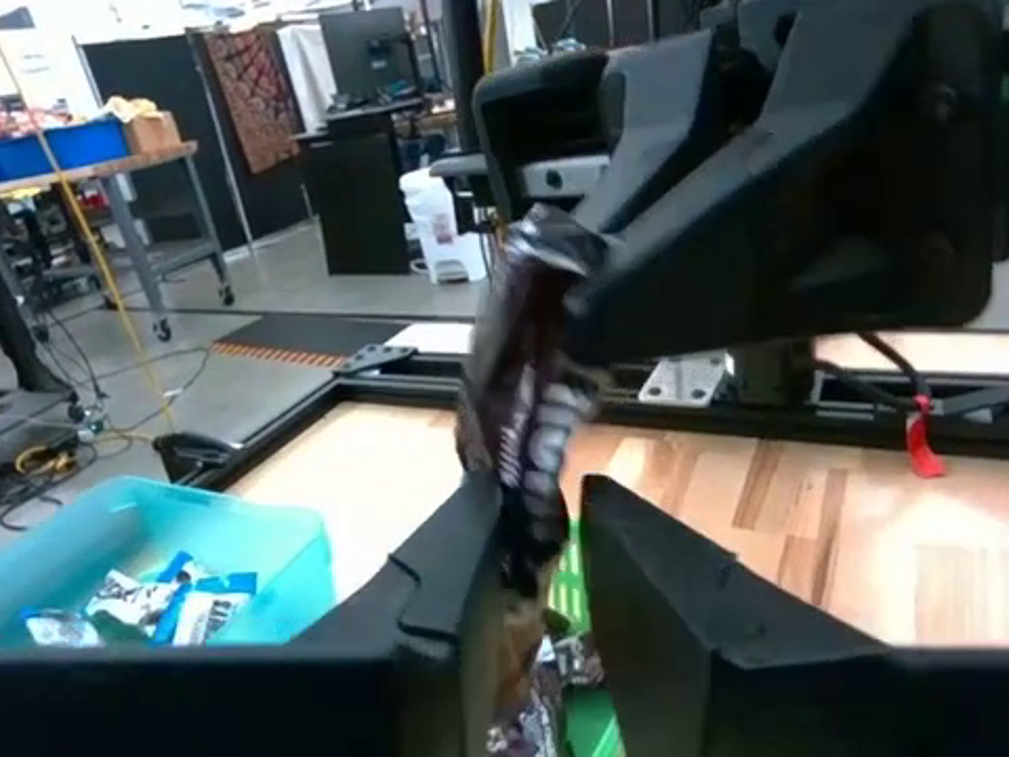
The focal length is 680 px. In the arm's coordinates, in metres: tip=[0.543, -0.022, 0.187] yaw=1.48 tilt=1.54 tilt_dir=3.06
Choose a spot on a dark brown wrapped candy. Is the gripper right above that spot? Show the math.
Dark brown wrapped candy: pixel (513, 411)
Where the gripper would land: (544, 503)
Gap right in the picture ≈ -0.003 m
Gap up in the picture ≈ -0.002 m
Picture right, in the arm's axes = (cos(yaw), sin(yaw)) = (cos(1.48), sin(1.48)) = (0.091, 0.996)
Picture up, in the arm's axes = (-sin(yaw), cos(yaw)) = (-0.996, 0.091)
Move = gap right × picture right + gap up × picture up = -0.003 × (0.091, 0.996) + (-0.002) × (-0.996, 0.091) = (0.002, -0.003) m
Goal = tip + move = (0.543, -0.022) + (0.002, -0.003) = (0.545, -0.025) m
Length of the move = √(0.002² + (-0.003)²) = 0.004 m
Lined up (within 0.02 m)? 0.004 < 0.02, so yes
